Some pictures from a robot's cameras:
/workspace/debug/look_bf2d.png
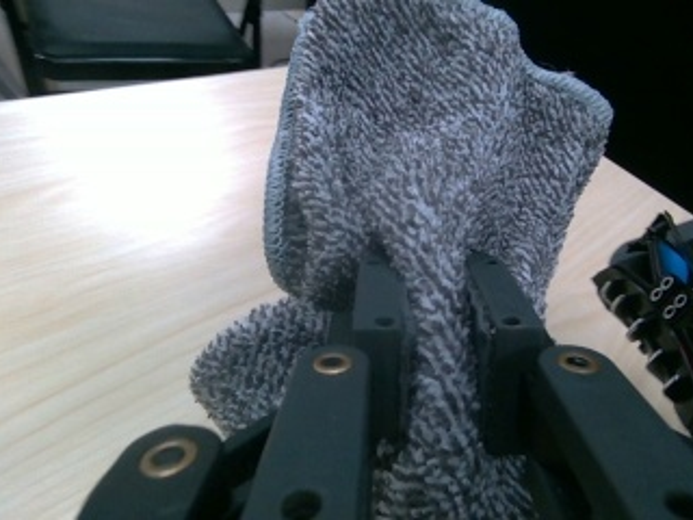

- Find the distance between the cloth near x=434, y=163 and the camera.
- around 0.099 meters
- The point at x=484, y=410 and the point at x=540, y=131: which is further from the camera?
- the point at x=540, y=131
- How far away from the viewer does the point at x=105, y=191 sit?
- around 0.293 meters
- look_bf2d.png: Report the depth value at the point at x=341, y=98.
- around 0.109 meters
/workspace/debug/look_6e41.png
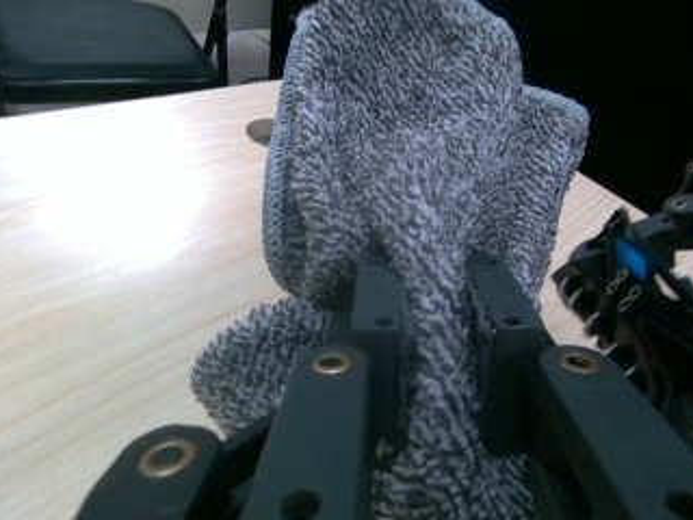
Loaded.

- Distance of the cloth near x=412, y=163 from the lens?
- around 0.099 meters
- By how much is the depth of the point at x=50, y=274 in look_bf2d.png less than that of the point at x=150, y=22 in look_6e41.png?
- 0.848 meters
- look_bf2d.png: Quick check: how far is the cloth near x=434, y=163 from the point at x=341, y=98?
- around 0.028 meters
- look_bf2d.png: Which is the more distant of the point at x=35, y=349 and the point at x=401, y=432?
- the point at x=35, y=349
